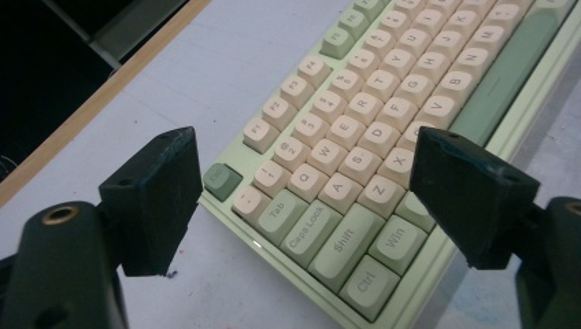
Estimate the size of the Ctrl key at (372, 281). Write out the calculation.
Actual size: about 2.2 cm
Edge pixels: (354, 309), (384, 266)
Size in pixels = sqrt((384 - 354)^2 + (309 - 266)^2) = 52 px
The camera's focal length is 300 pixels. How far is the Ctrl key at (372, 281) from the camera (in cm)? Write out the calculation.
Distance = focal length * actual size / size in pixels = 300 * 2.2 / 52 = 12.7 cm
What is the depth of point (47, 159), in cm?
36.0
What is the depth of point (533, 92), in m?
0.152
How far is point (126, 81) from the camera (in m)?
0.383
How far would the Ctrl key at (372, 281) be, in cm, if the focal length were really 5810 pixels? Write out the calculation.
Distance = focal length * actual size / size in pixels = 5810 * 2.2 / 52 = 245.8 cm
